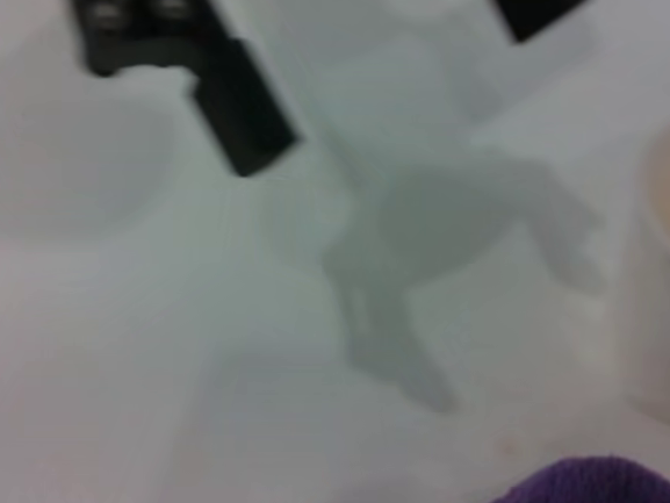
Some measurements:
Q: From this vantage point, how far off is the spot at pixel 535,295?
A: around 0.253 m
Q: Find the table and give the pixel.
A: 102,351
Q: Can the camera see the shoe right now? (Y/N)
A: N
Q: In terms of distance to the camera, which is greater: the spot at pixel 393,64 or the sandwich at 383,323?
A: The camera can't see the sandwich from here.
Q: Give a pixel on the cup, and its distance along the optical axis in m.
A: 664,281, 0.184 m
